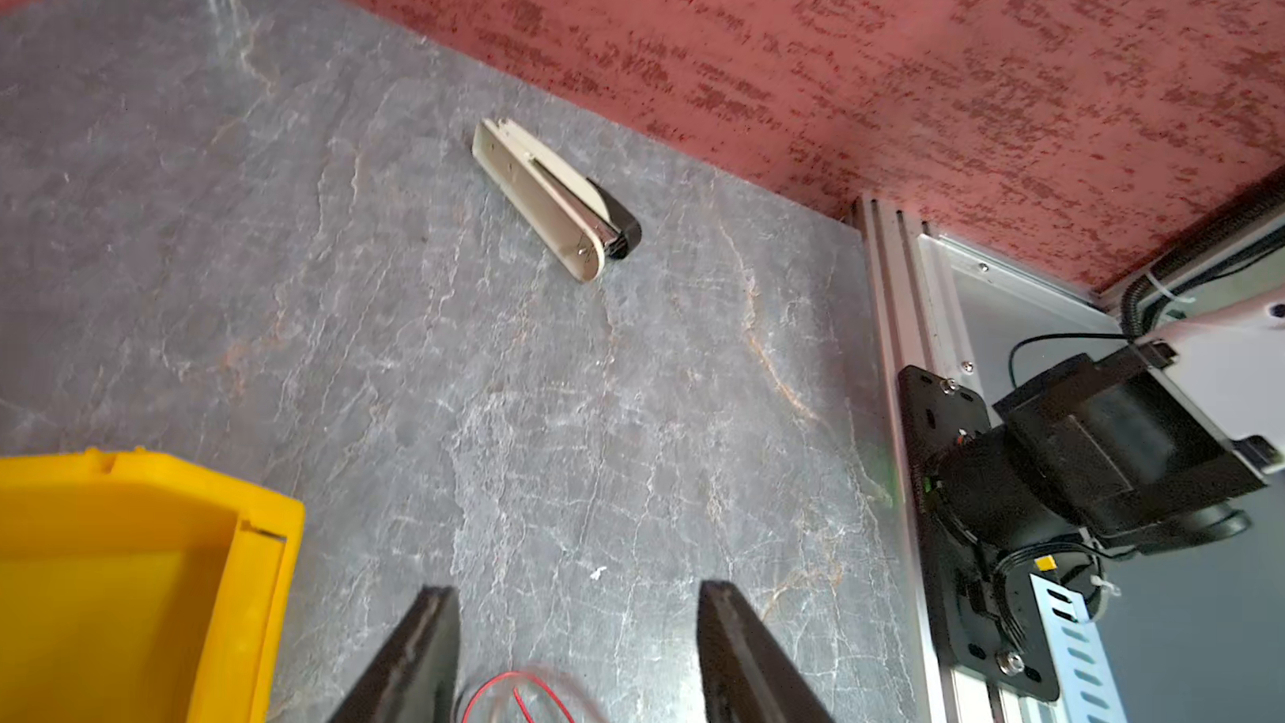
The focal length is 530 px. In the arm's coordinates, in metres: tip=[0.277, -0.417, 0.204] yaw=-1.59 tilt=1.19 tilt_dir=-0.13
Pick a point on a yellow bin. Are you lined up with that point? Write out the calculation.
Yellow bin: pixel (71, 486)
Going straight down, the gripper lands at: (474, 719)
Offset right in the image ≈ -0.147 m
Offset up in the image ≈ 0.049 m
Image right, in the arm's axes = (cos(yaw), sin(yaw)) = (cos(-1.59), sin(-1.59)) = (-0.019, -1.000)
Image up, in the arm's axes = (-sin(yaw), cos(yaw)) = (1.000, -0.019)
Move = offset right * image right + offset up * image up = -0.147 * (-0.019, -1.000) + 0.049 * (1.000, -0.019) = (0.052, 0.146) m
Goal = tip + move = (0.277, -0.417) + (0.052, 0.146) = (0.329, -0.271) m
Length of the move = sqrt(0.052^2 + 0.146^2) = 0.155 m
Lined up (within 0.02 m)? 0.155 >= 0.02, so no
